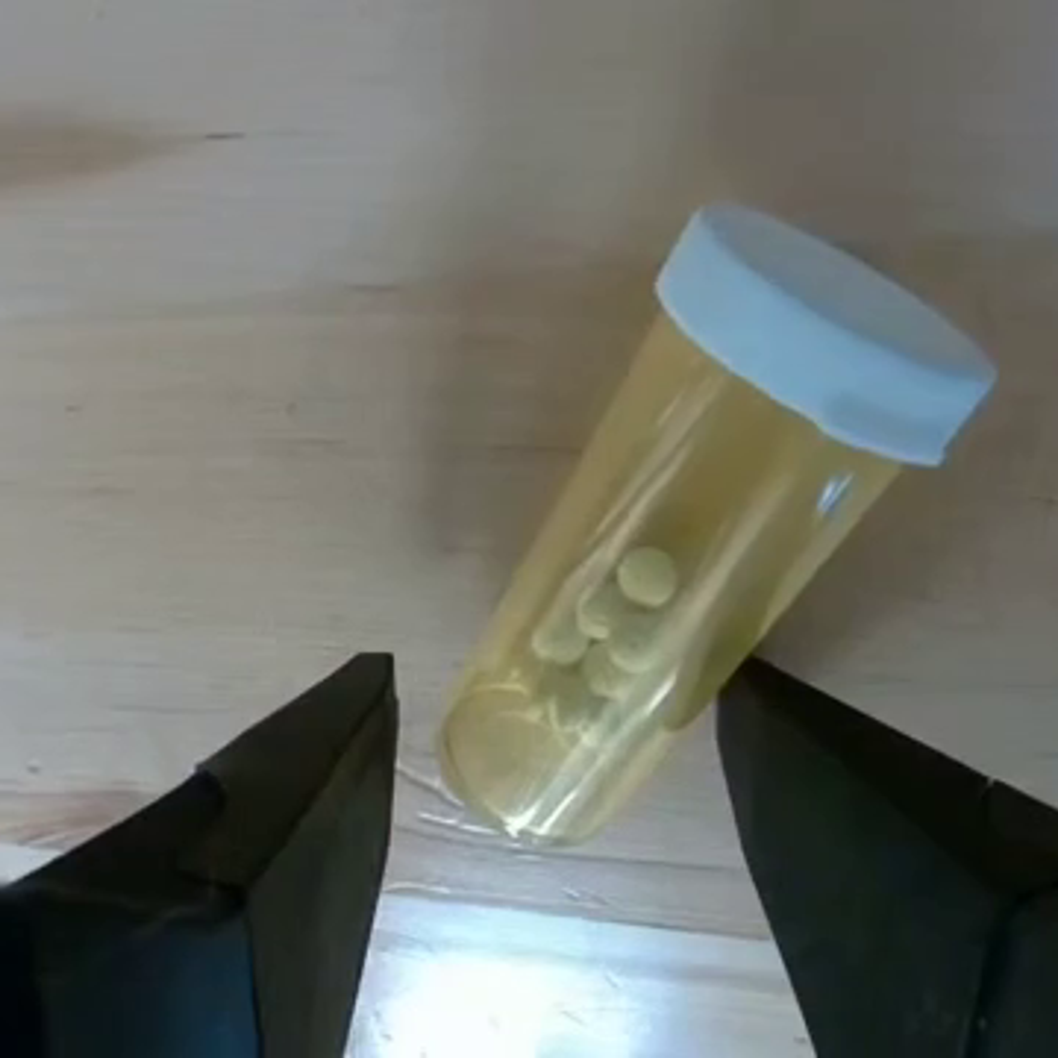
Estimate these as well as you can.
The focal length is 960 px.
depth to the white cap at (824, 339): 7 cm
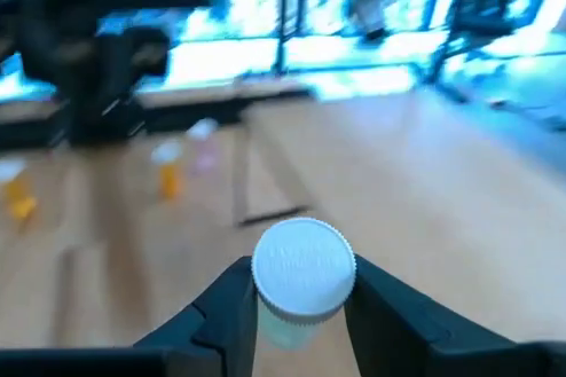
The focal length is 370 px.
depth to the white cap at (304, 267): 9 cm
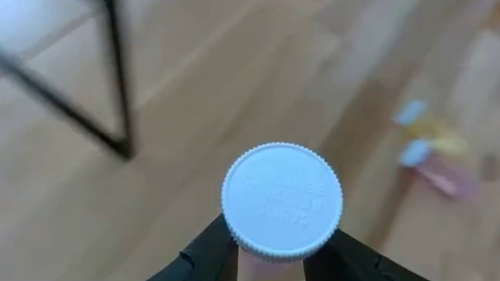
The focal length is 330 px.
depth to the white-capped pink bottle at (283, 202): 7 cm
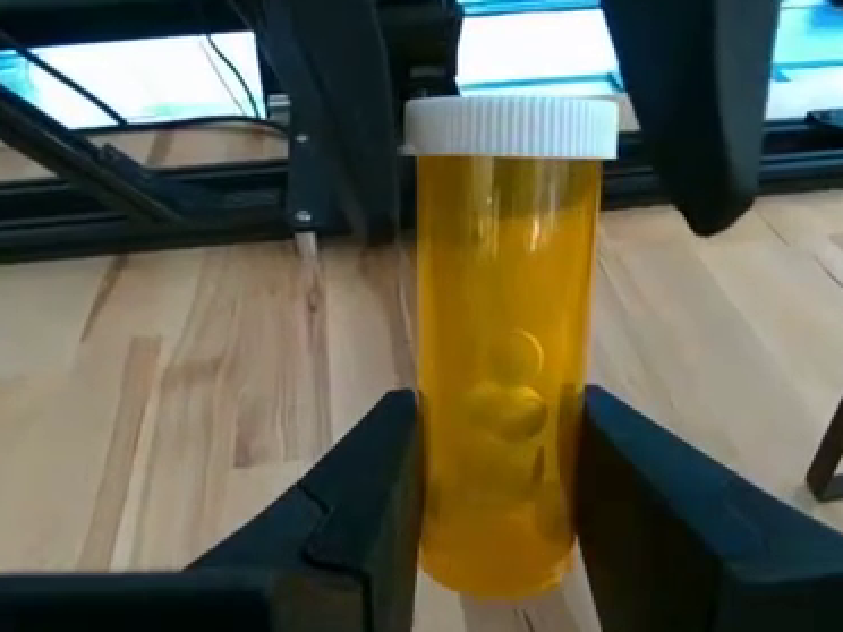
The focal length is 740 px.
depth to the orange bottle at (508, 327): 9 cm
